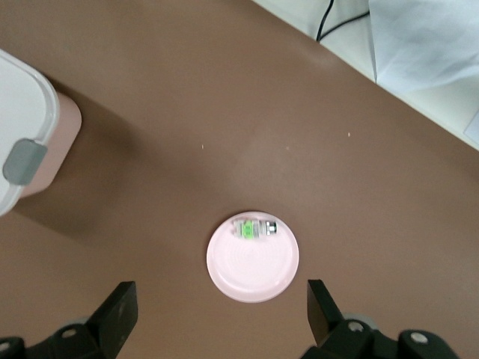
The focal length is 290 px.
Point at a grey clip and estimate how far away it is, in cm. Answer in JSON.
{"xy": [23, 161], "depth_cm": 39.6}
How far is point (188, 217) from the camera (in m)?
0.577
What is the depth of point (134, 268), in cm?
57.9
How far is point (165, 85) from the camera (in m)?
0.551
